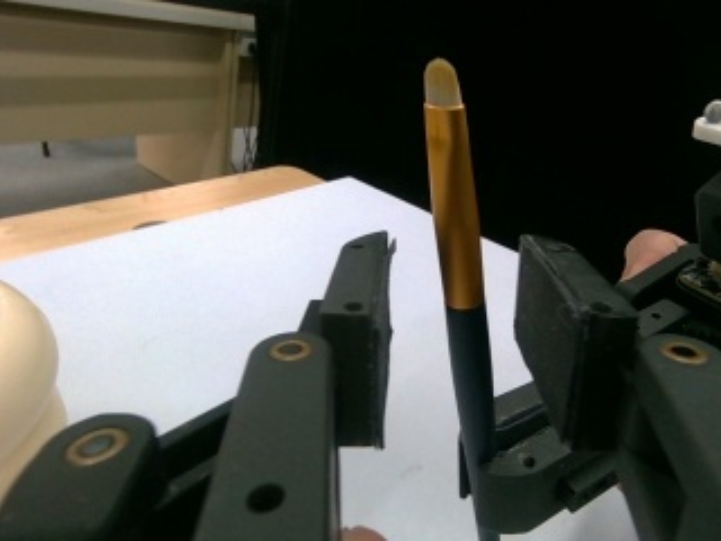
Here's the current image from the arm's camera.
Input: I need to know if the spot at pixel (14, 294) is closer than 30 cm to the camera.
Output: Yes
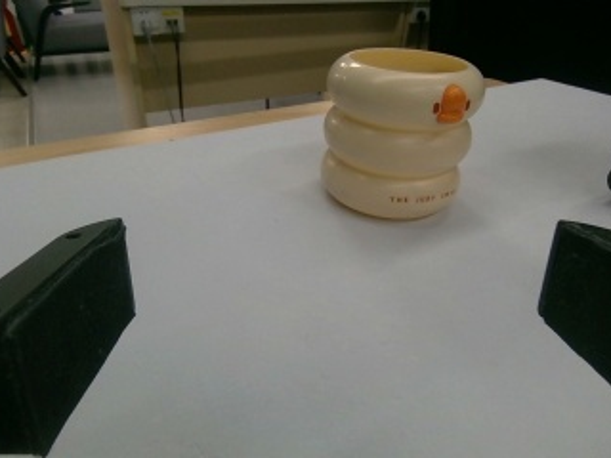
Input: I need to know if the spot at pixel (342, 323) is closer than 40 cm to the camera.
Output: Yes
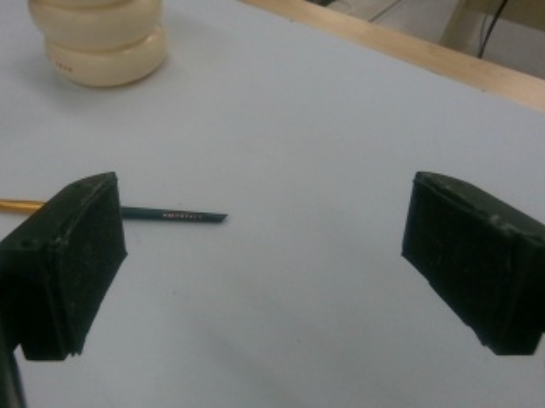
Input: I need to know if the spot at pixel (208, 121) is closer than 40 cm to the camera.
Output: Yes
